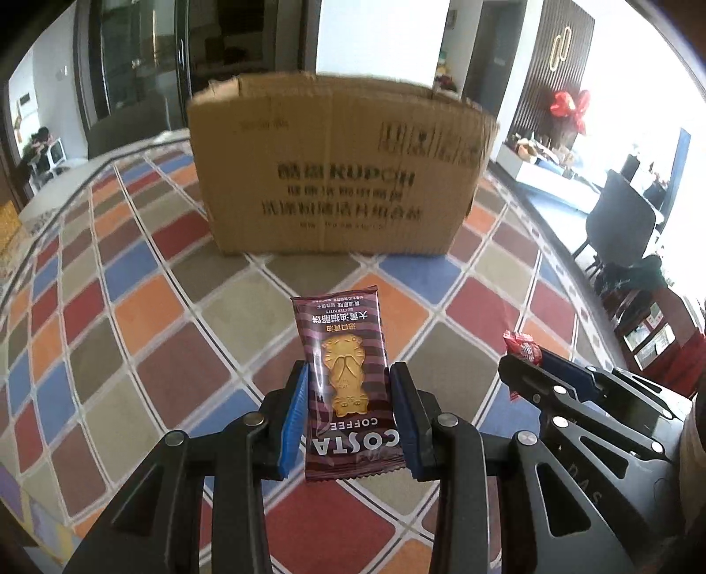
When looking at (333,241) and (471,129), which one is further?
(333,241)

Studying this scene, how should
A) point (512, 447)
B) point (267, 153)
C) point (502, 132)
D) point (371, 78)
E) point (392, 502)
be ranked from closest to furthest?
point (512, 447) → point (392, 502) → point (267, 153) → point (371, 78) → point (502, 132)

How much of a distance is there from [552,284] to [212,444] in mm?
363

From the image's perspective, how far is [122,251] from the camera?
0.781ft

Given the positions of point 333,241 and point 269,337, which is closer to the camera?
point 269,337

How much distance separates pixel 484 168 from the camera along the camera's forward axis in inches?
7.14

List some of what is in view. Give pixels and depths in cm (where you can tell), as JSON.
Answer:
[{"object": "maroon Costa Coffee biscuit packet", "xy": [347, 380], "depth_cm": 12.0}, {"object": "dark chair", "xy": [622, 225]}, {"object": "red candy", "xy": [523, 347], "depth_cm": 13.8}, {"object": "brown cardboard box", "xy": [340, 172], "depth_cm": 18.3}]

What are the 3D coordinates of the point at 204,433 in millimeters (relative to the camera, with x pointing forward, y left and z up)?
(148, 98, -89)

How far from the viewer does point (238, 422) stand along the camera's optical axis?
76mm

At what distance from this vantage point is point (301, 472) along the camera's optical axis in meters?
0.142

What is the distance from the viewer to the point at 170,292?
0.696 feet

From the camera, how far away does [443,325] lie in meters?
0.219

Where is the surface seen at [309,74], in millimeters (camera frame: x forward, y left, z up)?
(216, 43, 244)

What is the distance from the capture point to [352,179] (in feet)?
0.617

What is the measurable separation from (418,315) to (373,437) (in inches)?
5.20

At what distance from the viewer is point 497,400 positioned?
0.181m

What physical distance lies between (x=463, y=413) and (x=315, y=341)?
125 mm

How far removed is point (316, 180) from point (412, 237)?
0.340ft
